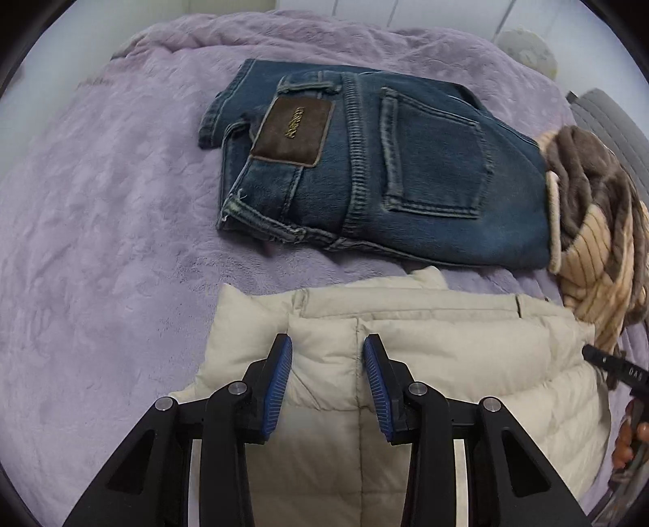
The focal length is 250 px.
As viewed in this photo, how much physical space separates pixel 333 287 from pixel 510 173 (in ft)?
0.787

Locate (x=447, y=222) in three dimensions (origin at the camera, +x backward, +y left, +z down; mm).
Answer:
(-202, -108, -48)

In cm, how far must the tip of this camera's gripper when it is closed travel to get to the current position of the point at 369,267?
8.3

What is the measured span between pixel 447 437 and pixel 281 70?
1.308ft

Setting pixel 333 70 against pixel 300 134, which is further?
pixel 333 70

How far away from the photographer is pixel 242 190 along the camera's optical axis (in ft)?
0.502

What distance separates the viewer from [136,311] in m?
0.139

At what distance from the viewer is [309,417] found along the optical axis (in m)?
0.110

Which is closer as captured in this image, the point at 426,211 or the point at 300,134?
the point at 300,134

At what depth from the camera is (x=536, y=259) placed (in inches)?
8.55

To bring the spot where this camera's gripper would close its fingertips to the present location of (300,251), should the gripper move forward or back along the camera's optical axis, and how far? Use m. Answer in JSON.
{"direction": "forward", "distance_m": 0.050}

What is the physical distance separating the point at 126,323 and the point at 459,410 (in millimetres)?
200

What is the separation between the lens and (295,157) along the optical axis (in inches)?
6.38

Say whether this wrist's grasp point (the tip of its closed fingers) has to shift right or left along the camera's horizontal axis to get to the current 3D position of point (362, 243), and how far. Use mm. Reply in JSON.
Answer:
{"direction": "right", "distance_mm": 26}

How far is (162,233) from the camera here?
165 millimetres

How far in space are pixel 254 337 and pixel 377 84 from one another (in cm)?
23.9

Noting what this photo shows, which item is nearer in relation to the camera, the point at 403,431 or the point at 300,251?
the point at 403,431

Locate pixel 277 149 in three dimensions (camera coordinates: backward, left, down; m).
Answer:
(-0.162, 0.036, -0.092)

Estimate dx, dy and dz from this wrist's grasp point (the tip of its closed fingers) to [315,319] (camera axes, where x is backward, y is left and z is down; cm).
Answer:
(-0.6, 0.6, -1.1)

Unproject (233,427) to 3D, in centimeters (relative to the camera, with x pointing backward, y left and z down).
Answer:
(-5.8, 2.6, 4.3)

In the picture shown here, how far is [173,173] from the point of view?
7.47 inches

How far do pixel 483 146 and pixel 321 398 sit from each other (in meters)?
0.271

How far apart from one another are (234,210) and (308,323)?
0.086m

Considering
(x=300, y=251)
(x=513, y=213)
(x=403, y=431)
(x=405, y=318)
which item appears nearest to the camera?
(x=403, y=431)

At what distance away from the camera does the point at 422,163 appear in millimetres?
198

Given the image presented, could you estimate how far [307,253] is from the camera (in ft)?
0.595

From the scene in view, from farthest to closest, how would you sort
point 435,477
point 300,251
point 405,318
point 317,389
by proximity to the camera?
point 300,251
point 405,318
point 317,389
point 435,477
